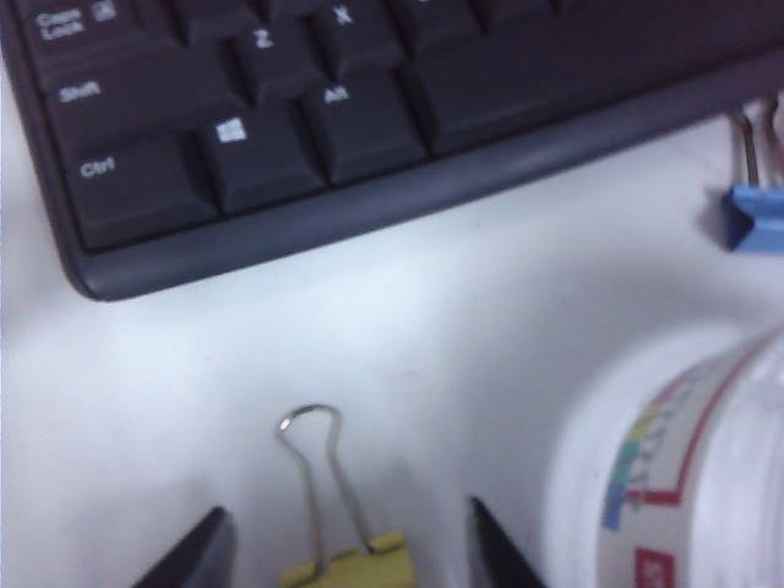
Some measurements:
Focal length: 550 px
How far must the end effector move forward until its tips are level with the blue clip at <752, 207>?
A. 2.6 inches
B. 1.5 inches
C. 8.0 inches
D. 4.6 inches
A.
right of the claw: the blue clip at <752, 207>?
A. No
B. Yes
B.
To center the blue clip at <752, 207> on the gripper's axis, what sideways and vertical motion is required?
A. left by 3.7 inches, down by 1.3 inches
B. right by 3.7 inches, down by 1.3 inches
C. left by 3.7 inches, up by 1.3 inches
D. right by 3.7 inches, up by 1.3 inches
D.
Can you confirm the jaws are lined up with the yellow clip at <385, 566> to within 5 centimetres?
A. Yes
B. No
A.
